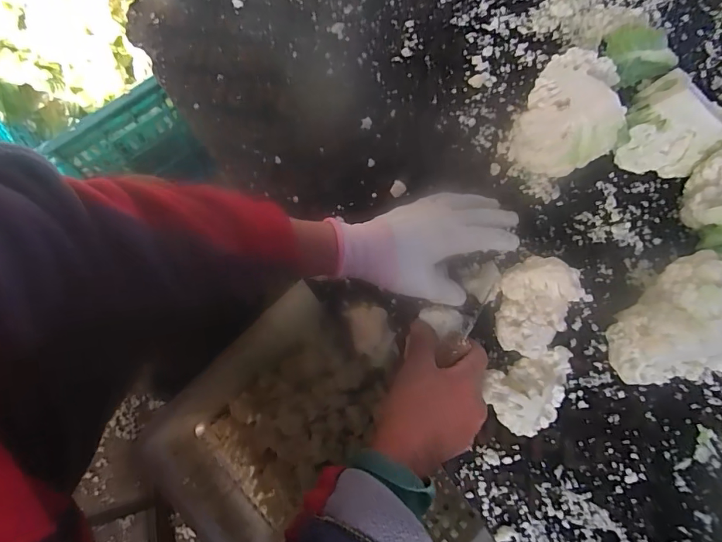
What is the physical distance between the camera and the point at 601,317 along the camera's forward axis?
1.492 feet

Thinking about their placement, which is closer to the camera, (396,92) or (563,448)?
(563,448)

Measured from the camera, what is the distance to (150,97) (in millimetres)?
607

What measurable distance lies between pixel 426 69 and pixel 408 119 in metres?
0.072

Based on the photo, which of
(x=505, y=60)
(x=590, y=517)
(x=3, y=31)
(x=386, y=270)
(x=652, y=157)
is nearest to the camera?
(x=386, y=270)

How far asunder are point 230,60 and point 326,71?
11.5 cm

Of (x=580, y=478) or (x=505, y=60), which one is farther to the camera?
(x=505, y=60)

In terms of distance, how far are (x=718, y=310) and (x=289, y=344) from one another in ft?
1.837

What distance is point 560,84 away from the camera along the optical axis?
456mm

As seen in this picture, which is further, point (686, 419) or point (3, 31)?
point (3, 31)

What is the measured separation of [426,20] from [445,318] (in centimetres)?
36.5

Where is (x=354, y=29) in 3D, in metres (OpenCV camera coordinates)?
(-0.009, -0.286, 0.520)

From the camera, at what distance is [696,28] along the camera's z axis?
1.815 ft

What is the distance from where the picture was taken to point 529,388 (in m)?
0.402

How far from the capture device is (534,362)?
0.419 m

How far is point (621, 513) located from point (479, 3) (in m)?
0.572

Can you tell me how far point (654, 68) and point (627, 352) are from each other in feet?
1.111

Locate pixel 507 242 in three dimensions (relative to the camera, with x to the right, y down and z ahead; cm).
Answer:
(13.4, -2.6, 41.3)

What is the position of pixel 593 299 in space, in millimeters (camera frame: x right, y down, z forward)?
(234, 30, 458)

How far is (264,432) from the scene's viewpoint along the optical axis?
69.7 centimetres

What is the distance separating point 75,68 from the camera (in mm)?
673

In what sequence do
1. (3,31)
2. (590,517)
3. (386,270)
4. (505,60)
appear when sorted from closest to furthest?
(386,270) → (590,517) → (505,60) → (3,31)

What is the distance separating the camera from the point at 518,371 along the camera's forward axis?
420mm
